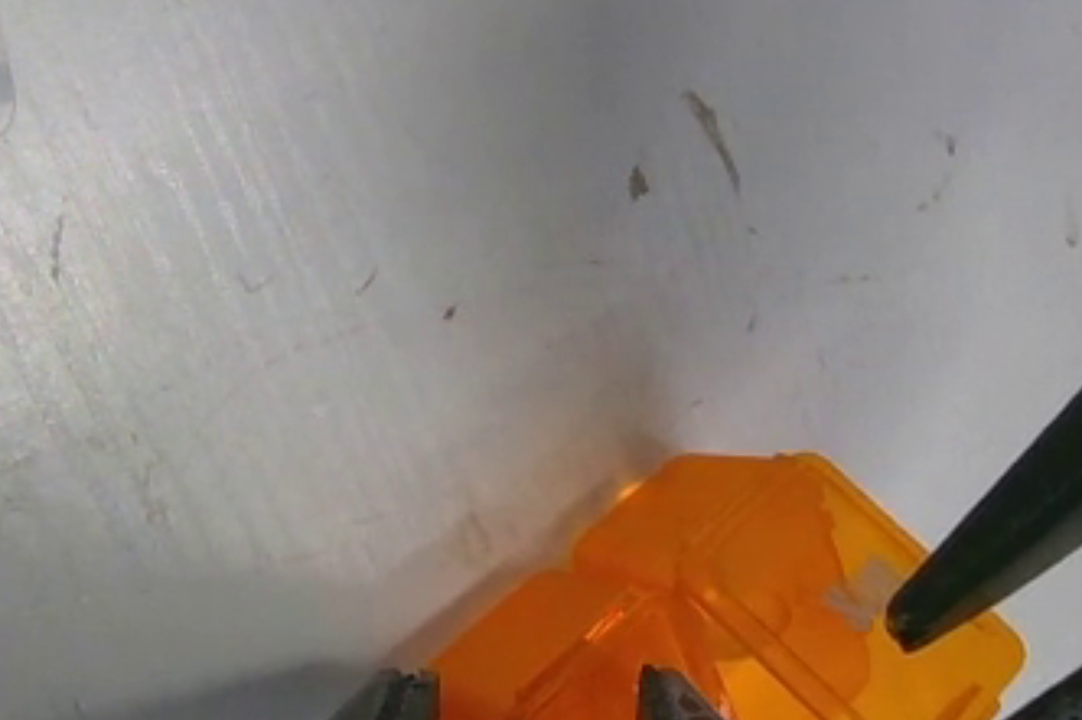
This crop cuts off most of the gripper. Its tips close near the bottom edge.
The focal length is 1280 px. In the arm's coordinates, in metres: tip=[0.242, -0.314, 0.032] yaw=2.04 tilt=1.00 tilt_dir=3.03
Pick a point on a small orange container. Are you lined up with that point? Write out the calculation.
Small orange container: pixel (744, 575)
Where the gripper would land, going straight down: (533, 695)
Error right in the picture ≈ 0.022 m
Error up in the picture ≈ 0.013 m
Picture right, in the arm's axes = (cos(yaw), sin(yaw)) = (cos(2.04), sin(2.04)) = (-0.452, 0.892)
Picture up, in the arm's axes = (-sin(yaw), cos(yaw)) = (-0.892, -0.452)
Move = error right × picture right + error up × picture up = 0.022 × (-0.452, 0.892) + 0.013 × (-0.892, -0.452) = (-0.022, 0.014) m
New position = tip + move = (0.242, -0.314) + (-0.022, 0.014) = (0.220, -0.300) m
Length of the move = √((-0.022)² + 0.014²) = 0.026 m
Lined up (within 0.02 m)? 0.026 ≥ 0.02, so no
